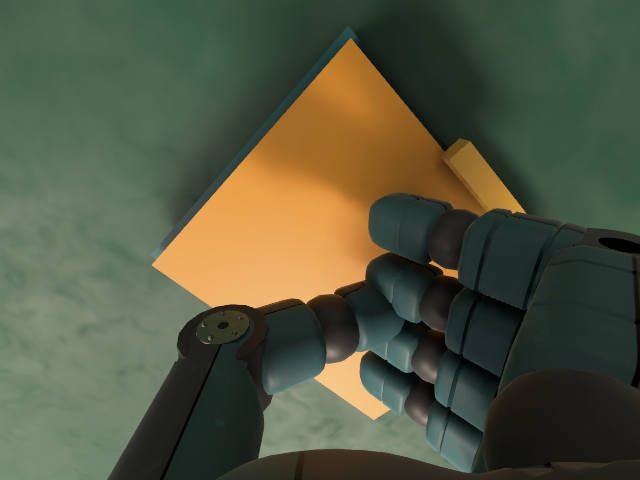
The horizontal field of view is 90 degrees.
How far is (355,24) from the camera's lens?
191 millimetres

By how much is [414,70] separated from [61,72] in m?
0.221

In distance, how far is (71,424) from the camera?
0.332 metres

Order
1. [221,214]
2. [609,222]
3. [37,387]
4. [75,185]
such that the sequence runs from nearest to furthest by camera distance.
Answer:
1. [221,214]
2. [75,185]
3. [609,222]
4. [37,387]

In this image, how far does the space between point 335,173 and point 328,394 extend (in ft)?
0.791

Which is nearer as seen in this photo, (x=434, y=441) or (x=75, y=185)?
(x=434, y=441)

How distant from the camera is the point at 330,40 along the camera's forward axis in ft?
0.637

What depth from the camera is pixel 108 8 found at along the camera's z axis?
18.5 centimetres

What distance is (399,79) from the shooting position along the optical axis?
0.204 metres

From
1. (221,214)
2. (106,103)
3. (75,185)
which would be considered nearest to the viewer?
(221,214)

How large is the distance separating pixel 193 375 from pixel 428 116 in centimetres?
20.4

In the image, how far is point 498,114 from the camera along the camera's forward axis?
0.214 metres

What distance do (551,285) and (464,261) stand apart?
37mm

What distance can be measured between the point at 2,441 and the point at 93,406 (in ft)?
0.401

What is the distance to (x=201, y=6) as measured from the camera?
0.610 ft

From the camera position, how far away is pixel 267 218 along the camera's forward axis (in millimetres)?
187

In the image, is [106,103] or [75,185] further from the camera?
[75,185]

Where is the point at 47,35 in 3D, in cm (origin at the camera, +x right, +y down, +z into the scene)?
(-16.3, -12.2, 19.0)

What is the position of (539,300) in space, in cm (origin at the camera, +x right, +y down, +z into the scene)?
(4.4, 1.2, 6.4)

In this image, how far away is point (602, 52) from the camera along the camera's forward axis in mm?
200

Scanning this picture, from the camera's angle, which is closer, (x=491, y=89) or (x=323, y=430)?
(x=491, y=89)

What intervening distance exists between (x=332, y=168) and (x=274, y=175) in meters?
0.032

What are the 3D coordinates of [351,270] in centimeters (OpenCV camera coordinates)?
(2.0, 1.9, 20.3)
